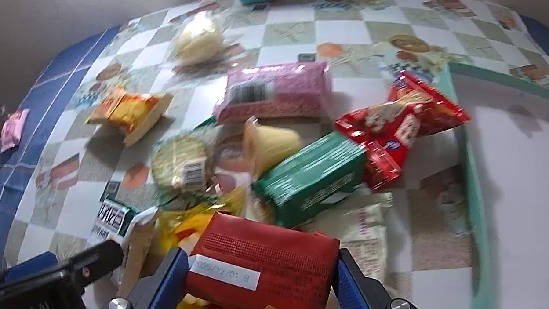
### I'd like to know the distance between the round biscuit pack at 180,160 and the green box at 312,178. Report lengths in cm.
About 10.7 cm.

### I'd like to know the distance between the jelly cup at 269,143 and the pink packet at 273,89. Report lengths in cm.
About 5.7 cm.

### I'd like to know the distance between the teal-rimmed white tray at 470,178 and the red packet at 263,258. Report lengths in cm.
About 15.9 cm.

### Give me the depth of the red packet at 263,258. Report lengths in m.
About 0.110 m.

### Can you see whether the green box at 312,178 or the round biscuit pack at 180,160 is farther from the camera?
The round biscuit pack.

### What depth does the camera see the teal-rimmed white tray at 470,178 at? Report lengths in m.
About 0.148 m.

